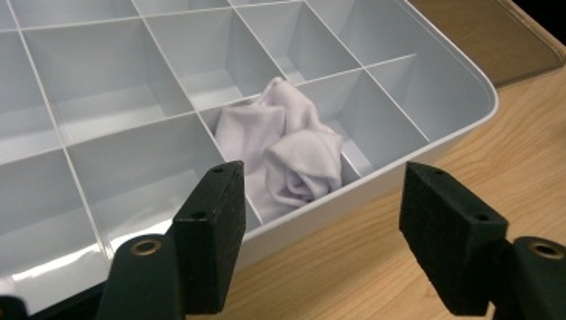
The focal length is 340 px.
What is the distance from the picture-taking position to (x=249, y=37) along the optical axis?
280 mm

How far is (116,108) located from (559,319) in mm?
293

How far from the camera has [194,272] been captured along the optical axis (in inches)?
2.93

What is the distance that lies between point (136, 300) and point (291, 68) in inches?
12.60

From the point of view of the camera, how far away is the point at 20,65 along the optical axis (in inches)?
8.81

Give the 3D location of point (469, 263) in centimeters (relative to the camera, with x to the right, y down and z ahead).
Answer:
(4.1, 2.3, 7.2)

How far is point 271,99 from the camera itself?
244mm

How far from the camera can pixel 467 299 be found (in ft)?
0.244

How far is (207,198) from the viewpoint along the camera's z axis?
8.1 cm

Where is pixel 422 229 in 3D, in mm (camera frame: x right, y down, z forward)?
(38, 19, 90)

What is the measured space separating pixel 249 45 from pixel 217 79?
53 millimetres

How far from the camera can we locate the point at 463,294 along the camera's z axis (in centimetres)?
7.4

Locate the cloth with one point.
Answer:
(286,149)

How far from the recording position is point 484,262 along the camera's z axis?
7.2cm
